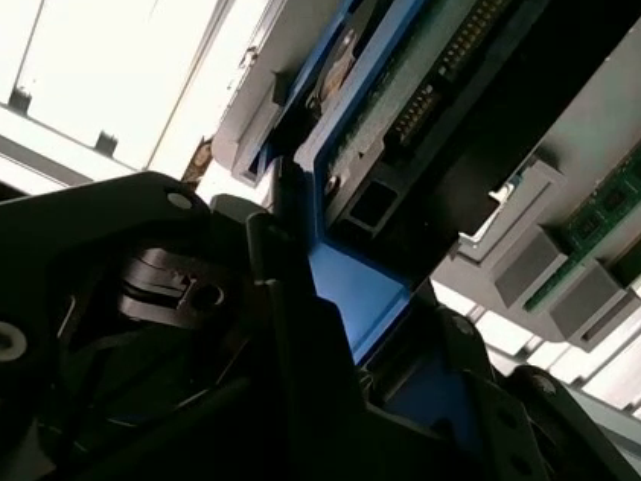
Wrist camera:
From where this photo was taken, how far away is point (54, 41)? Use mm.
244 mm
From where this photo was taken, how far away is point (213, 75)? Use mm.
254 mm
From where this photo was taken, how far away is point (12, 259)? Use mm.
77 mm
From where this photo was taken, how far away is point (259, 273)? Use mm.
102 mm
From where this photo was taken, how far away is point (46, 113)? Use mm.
258 mm
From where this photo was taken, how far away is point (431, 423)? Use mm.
105 mm
